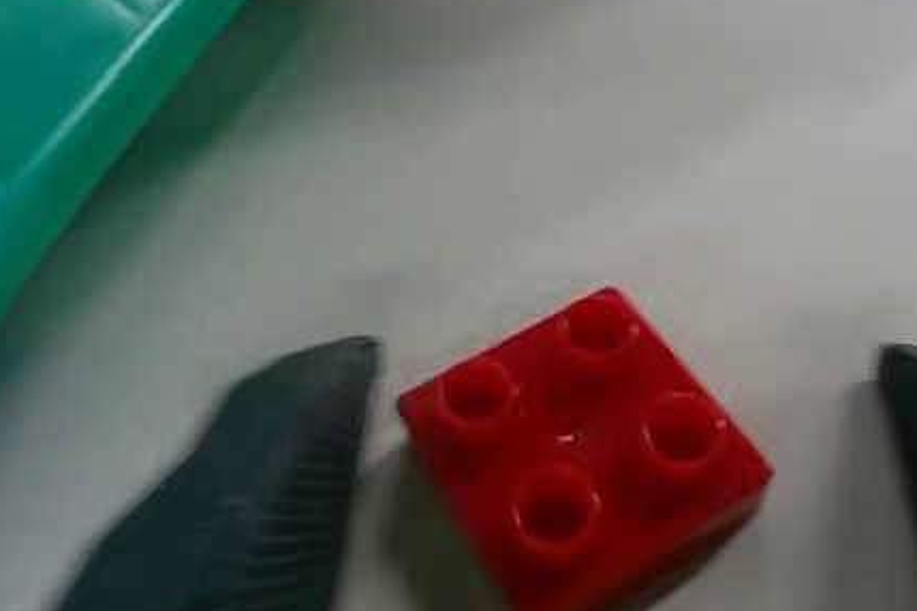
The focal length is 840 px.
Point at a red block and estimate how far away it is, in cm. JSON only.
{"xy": [586, 464], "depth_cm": 8.8}
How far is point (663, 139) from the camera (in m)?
0.127
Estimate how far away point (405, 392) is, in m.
0.102
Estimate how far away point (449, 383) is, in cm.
9.1
